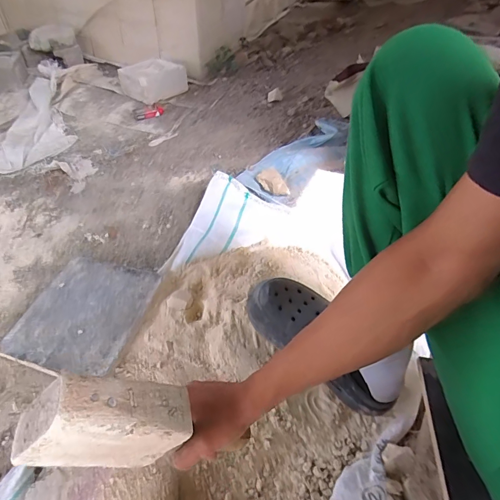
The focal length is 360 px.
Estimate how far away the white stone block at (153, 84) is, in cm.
150.0
